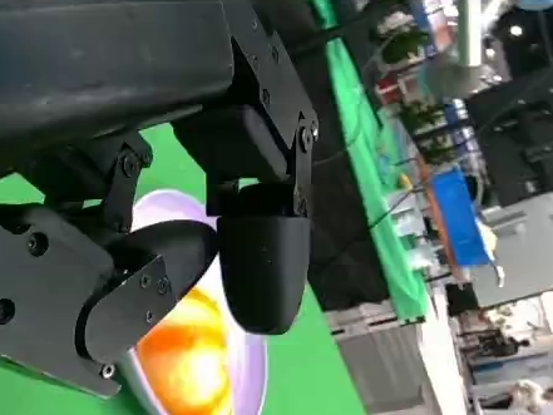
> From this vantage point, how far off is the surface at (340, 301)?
Around 119 centimetres.
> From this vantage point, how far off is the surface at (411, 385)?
Around 134 centimetres.
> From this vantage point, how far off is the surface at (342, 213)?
Around 112 centimetres.
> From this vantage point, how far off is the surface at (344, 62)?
Around 116 centimetres.
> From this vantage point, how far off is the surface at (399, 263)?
Around 114 centimetres.
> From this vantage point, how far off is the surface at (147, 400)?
Around 28 centimetres.
